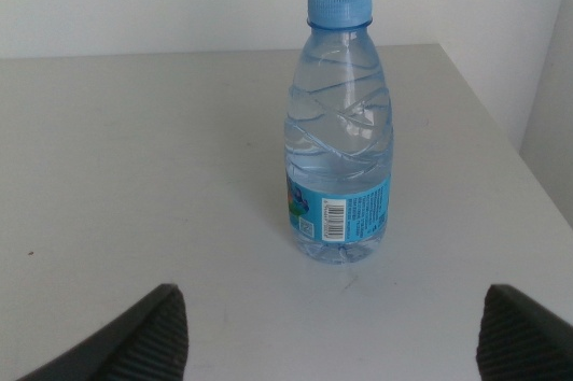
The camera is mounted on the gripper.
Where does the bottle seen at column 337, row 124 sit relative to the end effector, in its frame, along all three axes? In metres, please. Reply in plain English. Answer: You'd move 0.007 metres to the right, 0.012 metres up and 0.153 metres forward.
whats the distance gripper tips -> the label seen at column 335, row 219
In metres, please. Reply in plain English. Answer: About 0.169 metres from the label seen at column 335, row 219.
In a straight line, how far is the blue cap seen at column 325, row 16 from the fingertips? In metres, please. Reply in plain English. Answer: 0.160 metres from the fingertips.
